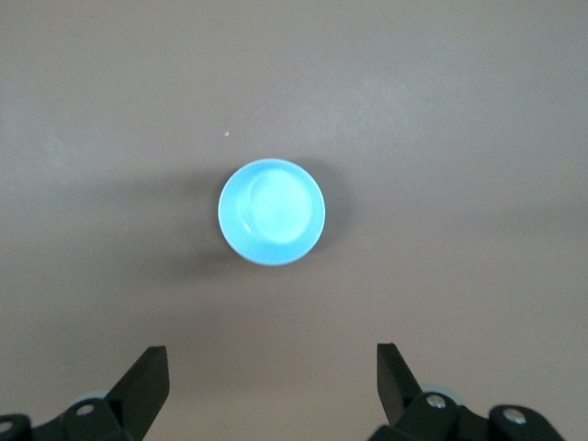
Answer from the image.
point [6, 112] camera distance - 42.8 cm
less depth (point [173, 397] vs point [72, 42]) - point [72, 42]
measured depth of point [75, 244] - 46.0 cm
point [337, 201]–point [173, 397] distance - 35.5 cm
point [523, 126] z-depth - 41.9 cm
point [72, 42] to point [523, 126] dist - 54.1 cm
